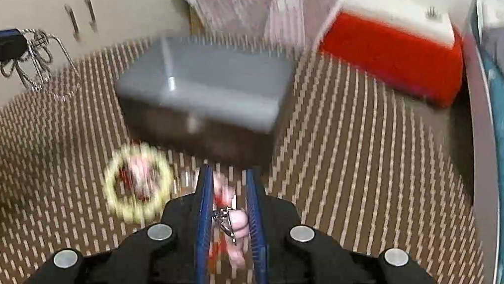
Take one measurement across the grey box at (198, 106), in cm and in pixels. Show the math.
Actual span: about 11.1 cm
Opposite edges: (188, 153), (214, 43)
Apparent span = sqrt((214 - 188)^2 + (153 - 43)^2) = 113 px
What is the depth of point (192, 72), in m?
0.335
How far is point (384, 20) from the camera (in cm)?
120.7
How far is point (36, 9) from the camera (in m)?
0.682
